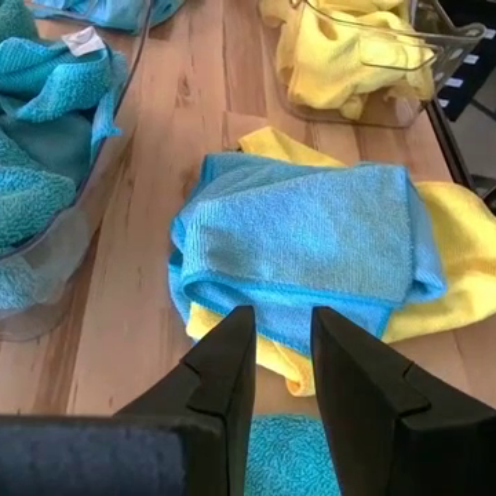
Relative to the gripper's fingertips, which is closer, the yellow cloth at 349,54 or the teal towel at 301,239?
The teal towel.

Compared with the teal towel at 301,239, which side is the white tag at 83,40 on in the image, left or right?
Left.

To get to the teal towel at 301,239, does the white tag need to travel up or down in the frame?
Down.

